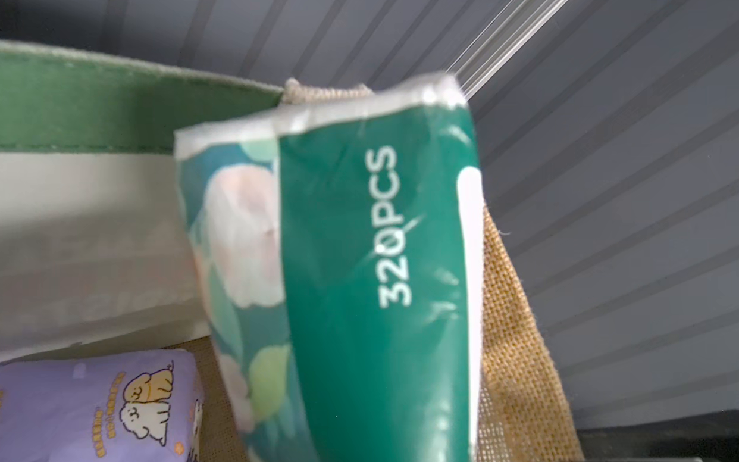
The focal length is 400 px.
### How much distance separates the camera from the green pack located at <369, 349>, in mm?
The green pack located at <369, 349> sits about 56 millimeters away.

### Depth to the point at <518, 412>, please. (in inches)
It's roughly 5.6 inches from the lens.

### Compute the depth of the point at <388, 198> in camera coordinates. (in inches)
2.3 inches from the camera.

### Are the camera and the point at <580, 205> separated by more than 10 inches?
yes

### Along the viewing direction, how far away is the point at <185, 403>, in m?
I'd say 0.188 meters.

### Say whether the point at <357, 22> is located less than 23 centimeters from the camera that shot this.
no

